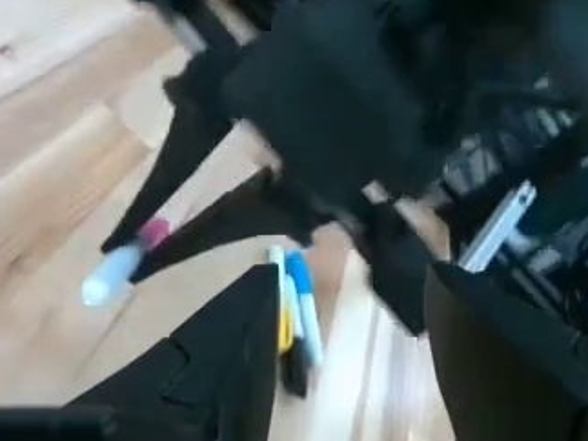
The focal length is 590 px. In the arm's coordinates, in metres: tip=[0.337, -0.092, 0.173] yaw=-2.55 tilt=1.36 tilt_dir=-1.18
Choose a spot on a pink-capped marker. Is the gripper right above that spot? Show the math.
Pink-capped marker: at (108, 281)
Going straight down, the gripper lands: below the image
Gap right in the image: about -0.010 m
Gap up in the image: about 0.077 m
Image right, in the arm's axes = (cos(yaw), sin(yaw)) = (cos(-2.55), sin(-2.55)) = (-0.830, -0.558)
Image up, in the arm's axes = (-sin(yaw), cos(yaw)) = (0.558, -0.830)
Move = gap right * image right + gap up * image up = -0.010 * (-0.830, -0.558) + 0.077 * (0.558, -0.830) = (0.051, -0.058) m
Goal = tip + move = (0.337, -0.092) + (0.051, -0.058) = (0.388, -0.150) m
Length of the move = sqrt(0.051^2 + (-0.058)^2) = 0.077 m
Lined up (within 0.02 m)? 0.077 >= 0.02, so no
